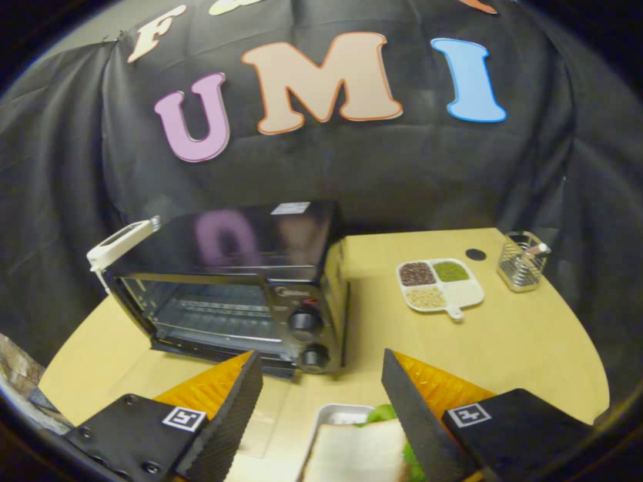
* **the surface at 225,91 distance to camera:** 54.6 centimeters
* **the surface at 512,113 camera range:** 42.8 centimeters
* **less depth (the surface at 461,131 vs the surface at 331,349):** the surface at 331,349
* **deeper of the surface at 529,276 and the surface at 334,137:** the surface at 334,137
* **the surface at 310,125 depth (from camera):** 57.9 centimeters
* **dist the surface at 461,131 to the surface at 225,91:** 63.2 centimeters
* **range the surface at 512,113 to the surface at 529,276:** 47.9 centimeters
